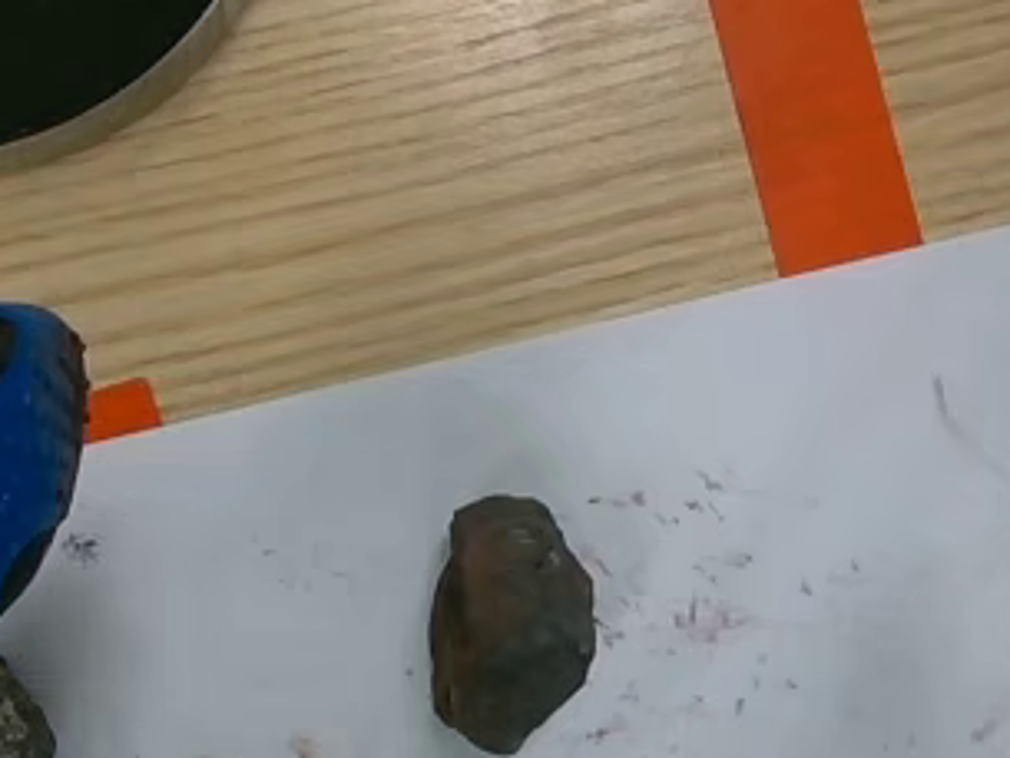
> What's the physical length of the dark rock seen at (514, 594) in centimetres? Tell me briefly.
Maybe 2.9 cm.
